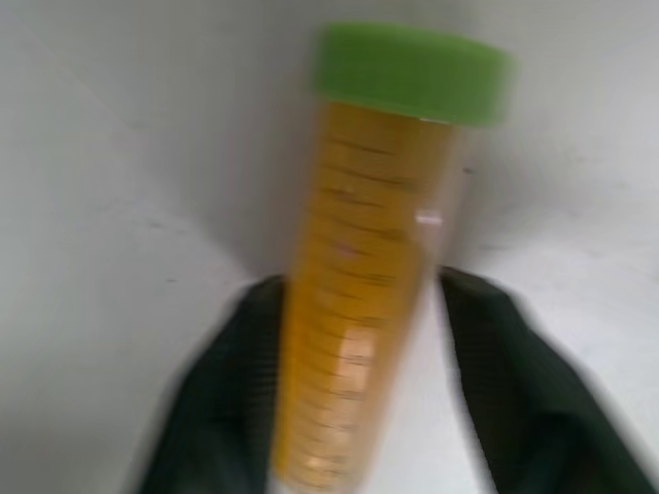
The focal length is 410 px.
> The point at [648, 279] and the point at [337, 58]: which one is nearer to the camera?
The point at [337, 58]
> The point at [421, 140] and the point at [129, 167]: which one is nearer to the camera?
The point at [421, 140]
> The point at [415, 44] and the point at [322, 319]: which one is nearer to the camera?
The point at [415, 44]
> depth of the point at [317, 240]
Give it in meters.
0.078 m
